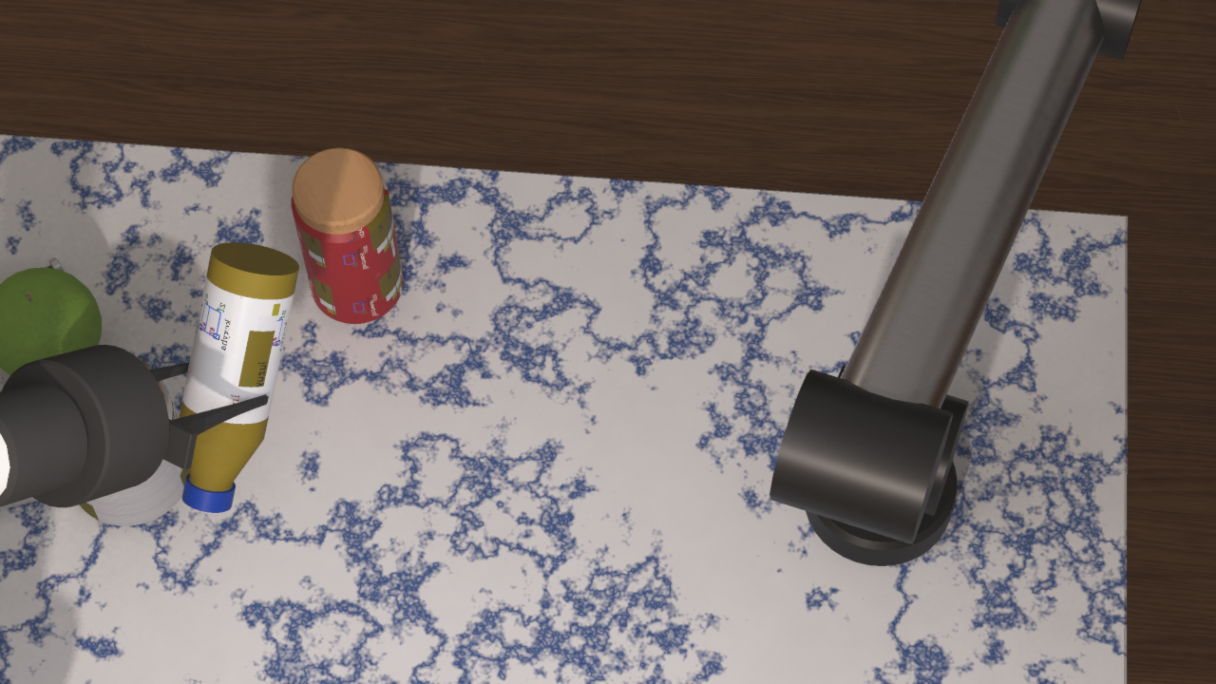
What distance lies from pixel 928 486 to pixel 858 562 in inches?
12.17

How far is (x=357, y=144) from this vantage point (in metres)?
2.632

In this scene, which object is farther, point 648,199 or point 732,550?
point 648,199

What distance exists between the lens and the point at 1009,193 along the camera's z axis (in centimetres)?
152.7

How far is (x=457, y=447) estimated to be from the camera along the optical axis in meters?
1.777

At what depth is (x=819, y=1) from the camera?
2.705 meters

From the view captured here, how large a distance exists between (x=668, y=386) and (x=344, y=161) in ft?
0.891

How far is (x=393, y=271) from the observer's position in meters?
1.788

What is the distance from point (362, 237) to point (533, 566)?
0.803 ft

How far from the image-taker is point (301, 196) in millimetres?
1708

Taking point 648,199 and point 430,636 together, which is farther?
point 648,199

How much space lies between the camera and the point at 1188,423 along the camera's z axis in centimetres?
247.7

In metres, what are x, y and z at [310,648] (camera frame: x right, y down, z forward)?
(-0.194, 0.200, 1.712)

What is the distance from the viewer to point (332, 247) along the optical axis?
172.0 centimetres

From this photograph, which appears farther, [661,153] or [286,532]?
[661,153]

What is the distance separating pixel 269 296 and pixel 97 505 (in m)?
0.294

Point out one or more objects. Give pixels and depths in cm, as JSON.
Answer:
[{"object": "jar", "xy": [347, 236], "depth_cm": 171.3}]

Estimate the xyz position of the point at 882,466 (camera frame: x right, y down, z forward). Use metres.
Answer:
(0.148, 0.067, 1.417)
